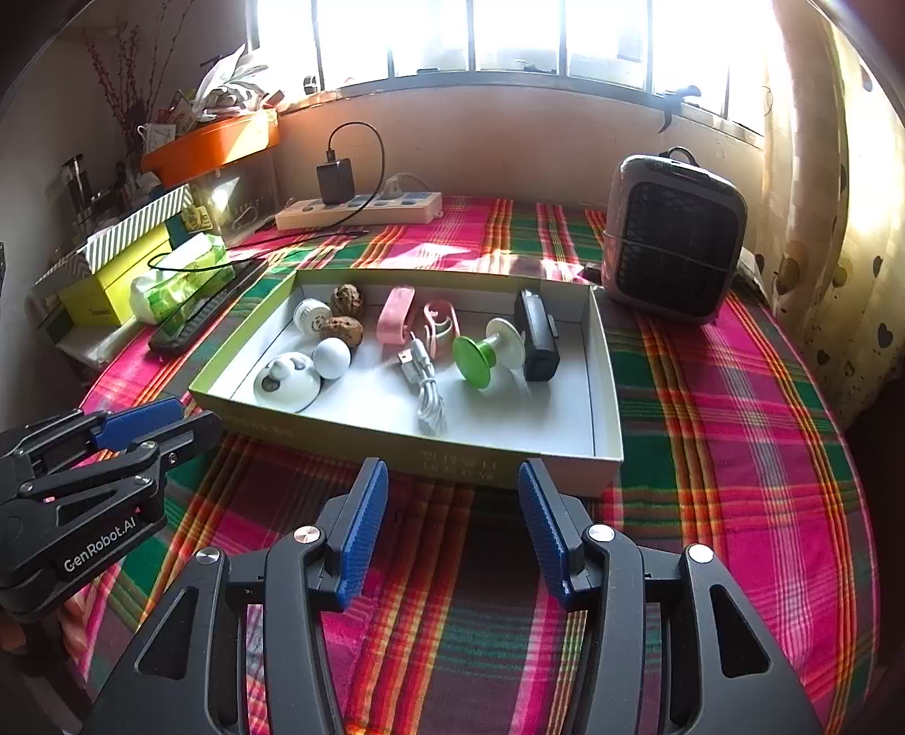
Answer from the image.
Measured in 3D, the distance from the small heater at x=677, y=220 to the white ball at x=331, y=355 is 26.3 centimeters.
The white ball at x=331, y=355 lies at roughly 21.2 centimeters from the camera.
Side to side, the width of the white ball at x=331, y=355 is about 2.5 centimeters.
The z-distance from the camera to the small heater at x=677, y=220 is 19.7 centimeters.
